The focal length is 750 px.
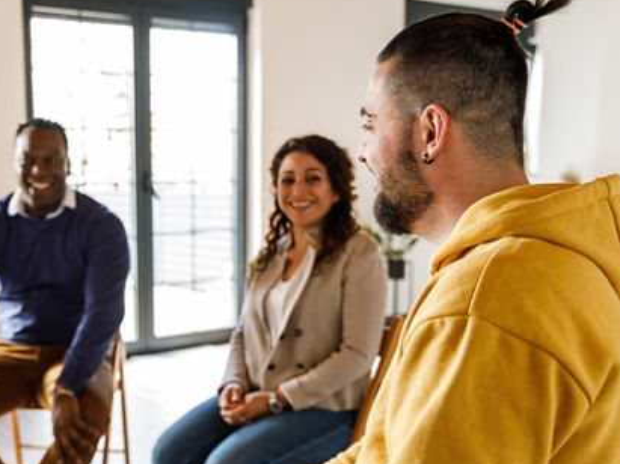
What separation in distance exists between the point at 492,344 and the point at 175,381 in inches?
136

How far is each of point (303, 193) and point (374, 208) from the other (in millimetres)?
917

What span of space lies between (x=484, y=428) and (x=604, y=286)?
0.79 feet

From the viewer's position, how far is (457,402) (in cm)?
75

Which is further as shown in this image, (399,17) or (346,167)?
(399,17)

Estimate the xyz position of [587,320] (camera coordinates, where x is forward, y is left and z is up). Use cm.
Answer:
(81, -29, -9)

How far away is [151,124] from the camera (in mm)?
4389

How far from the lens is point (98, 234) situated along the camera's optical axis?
2.40 m

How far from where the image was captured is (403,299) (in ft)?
17.9

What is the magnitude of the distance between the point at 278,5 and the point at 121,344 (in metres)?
2.80

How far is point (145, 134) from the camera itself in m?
4.35

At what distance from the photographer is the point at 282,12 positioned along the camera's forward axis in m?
4.63

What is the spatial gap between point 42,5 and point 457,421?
382 cm

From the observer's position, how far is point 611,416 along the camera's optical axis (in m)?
0.84

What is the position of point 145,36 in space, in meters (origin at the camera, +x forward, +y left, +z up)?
(4.28, 0.95, 1.12)

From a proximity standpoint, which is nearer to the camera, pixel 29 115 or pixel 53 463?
pixel 53 463

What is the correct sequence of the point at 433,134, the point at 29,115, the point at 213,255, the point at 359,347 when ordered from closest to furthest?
the point at 433,134 < the point at 359,347 < the point at 29,115 < the point at 213,255

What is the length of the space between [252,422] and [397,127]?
112 cm

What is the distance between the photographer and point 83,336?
2230 mm

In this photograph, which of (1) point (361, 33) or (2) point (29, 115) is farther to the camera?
(1) point (361, 33)

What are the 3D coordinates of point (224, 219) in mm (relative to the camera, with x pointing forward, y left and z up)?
(4794, 555, 83)

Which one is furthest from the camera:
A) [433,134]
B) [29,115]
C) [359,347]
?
[29,115]

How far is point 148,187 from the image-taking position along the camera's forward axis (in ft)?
14.5
